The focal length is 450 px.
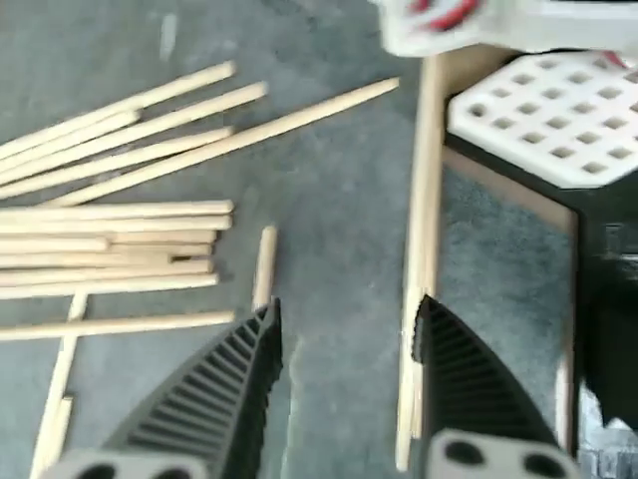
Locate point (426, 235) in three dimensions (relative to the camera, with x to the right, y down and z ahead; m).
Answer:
(0.041, -0.002, 0.172)

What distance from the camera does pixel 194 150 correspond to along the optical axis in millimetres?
191

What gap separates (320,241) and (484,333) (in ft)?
0.24

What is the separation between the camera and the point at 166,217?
0.633ft

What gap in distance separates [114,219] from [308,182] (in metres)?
0.09

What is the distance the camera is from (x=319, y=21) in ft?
0.59

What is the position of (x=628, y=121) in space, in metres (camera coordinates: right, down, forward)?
(0.100, -0.038, 0.145)

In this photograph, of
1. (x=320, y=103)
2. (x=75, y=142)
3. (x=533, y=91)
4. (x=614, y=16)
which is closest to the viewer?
(x=614, y=16)

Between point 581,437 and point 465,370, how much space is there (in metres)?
0.10

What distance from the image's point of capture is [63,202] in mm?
204

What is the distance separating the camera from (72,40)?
0.20m

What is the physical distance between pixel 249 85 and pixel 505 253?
4.78 inches

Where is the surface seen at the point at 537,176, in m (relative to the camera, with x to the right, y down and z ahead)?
(0.079, -0.023, 0.163)

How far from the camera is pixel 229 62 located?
0.19 m

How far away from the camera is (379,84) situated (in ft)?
0.57

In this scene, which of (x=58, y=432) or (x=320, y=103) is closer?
(x=320, y=103)

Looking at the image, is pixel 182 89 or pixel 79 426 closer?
pixel 182 89

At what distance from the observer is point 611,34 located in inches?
4.73

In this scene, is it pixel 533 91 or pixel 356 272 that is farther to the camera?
pixel 356 272

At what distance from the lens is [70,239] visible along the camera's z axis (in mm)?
199

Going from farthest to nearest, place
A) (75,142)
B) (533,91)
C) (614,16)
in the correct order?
(75,142) > (533,91) > (614,16)

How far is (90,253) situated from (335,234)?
10.9 centimetres

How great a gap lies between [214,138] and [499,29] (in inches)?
4.47
